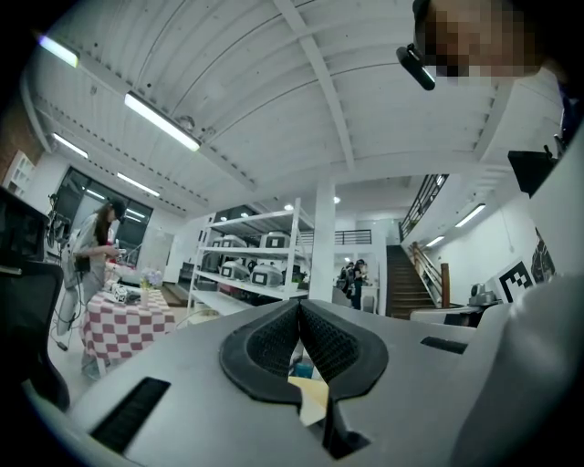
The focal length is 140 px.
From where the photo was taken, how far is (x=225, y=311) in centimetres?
152.1

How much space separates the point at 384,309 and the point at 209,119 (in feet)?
15.48

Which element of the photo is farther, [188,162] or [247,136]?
[188,162]

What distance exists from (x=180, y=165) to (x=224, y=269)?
7.519ft

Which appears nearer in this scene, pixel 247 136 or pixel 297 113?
pixel 297 113

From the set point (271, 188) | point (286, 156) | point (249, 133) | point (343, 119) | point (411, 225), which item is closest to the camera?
point (343, 119)

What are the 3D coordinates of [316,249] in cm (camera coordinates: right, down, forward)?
(24.6, 20.5, 167.8)

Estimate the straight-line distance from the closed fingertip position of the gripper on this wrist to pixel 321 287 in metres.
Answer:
1.55

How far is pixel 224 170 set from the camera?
80.86 inches

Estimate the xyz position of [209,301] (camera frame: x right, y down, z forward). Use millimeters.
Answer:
(-1278, 1015, 1723)

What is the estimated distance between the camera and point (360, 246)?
6.55m

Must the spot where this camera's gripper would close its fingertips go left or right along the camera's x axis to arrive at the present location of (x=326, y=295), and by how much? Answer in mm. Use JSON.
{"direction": "right", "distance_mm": 335}

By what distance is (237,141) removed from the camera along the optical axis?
1712mm

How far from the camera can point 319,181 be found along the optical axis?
79.49 inches

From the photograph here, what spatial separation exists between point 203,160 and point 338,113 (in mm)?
2326

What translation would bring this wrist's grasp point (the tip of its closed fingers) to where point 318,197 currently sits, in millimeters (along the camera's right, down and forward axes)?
(303, -558, 1810)

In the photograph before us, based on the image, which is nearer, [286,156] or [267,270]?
[267,270]

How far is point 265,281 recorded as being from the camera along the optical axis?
152.8 centimetres

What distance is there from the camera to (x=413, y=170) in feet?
4.82

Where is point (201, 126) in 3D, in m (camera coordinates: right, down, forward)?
(-1.306, -1.471, 1.398)

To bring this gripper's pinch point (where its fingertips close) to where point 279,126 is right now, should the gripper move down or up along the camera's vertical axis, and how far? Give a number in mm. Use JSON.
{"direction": "up", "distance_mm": 1398}

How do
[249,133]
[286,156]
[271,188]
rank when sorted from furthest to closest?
[271,188], [286,156], [249,133]

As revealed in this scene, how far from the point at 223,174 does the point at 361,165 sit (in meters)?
2.49

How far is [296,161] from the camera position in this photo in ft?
6.76

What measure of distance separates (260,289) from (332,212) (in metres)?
1.32

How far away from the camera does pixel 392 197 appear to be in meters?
5.52

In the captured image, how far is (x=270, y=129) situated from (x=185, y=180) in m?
2.47
